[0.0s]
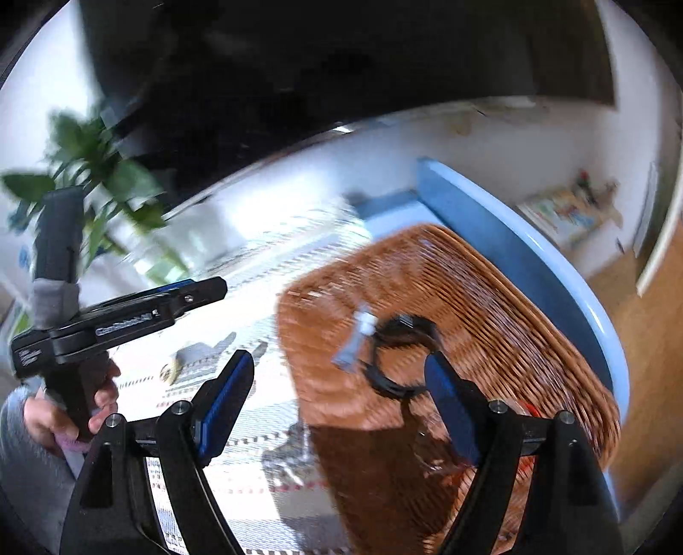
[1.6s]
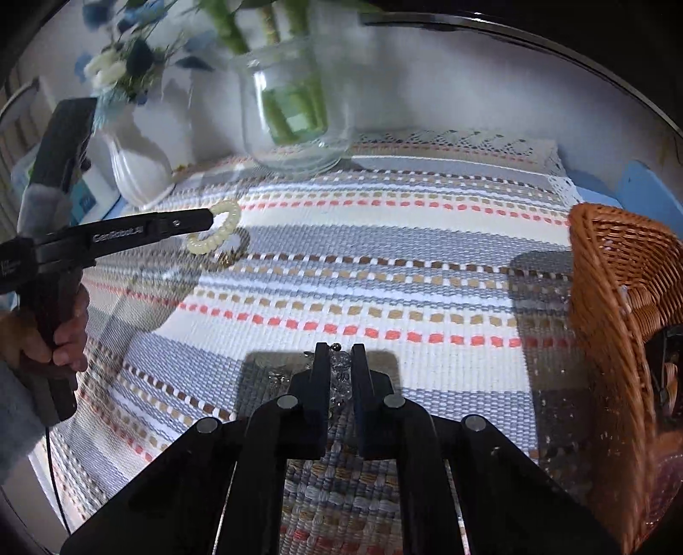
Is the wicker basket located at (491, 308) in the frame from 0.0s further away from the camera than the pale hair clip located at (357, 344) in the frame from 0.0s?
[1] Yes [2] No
[2]
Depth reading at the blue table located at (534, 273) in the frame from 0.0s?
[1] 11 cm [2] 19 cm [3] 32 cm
[2]
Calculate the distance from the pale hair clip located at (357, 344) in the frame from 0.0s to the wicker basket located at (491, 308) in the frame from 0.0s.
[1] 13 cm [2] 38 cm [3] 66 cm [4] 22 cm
[1]
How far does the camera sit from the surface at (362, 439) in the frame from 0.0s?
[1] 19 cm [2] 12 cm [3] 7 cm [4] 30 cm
[1]
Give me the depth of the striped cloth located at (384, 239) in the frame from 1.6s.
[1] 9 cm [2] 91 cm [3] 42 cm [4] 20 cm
[4]
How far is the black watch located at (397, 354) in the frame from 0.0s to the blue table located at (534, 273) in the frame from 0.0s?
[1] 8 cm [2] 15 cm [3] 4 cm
[2]
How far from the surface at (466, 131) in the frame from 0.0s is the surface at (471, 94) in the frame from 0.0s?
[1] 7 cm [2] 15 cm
[2]
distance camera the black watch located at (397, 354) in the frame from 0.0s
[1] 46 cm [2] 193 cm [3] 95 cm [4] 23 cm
[4]
